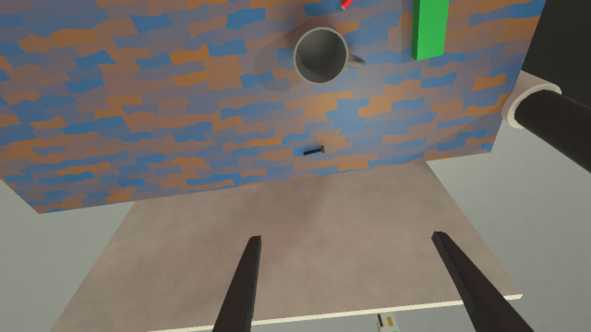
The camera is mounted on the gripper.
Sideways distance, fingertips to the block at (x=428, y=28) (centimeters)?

17.7cm to the right.

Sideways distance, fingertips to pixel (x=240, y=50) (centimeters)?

11.5cm to the left.

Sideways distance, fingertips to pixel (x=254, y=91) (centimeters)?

9.9cm to the left.

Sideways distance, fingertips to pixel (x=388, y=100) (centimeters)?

14.9cm to the right.

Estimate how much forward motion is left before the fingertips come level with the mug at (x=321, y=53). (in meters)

0.369m more.

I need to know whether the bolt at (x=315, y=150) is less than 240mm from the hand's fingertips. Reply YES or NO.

NO.

